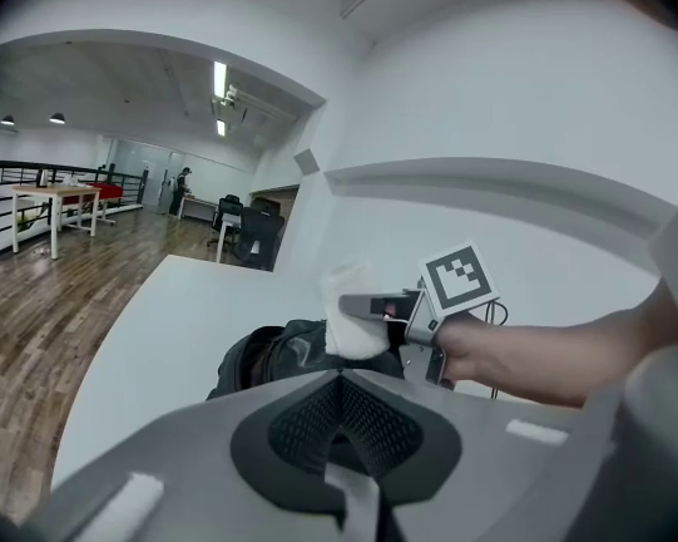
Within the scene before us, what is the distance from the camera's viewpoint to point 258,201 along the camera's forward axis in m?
2.030

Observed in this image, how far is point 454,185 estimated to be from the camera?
2.561 feet

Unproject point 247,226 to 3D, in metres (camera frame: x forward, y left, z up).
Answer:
(2.048, 1.054, 0.522)

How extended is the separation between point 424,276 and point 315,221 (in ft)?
4.998

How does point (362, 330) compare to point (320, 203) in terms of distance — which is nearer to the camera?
point (362, 330)

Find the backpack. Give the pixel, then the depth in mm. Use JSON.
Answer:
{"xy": [272, 351], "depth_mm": 306}

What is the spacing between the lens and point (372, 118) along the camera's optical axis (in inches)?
43.81

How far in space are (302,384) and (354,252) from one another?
121.3 cm

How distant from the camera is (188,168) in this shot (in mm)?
4025

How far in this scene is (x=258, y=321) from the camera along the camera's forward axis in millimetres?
471

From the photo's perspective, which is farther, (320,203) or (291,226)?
(291,226)

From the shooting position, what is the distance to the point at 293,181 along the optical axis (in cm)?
228.2

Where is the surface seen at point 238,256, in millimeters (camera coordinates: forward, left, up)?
(2141, 1212, 183)

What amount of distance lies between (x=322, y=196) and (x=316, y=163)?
28.1 centimetres

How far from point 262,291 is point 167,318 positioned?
34.3 centimetres

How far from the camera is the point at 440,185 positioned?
84.1 centimetres

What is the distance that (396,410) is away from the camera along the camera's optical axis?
0.065m

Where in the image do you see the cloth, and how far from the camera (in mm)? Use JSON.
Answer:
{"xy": [352, 338], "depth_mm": 251}

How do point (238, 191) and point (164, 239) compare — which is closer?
point (164, 239)
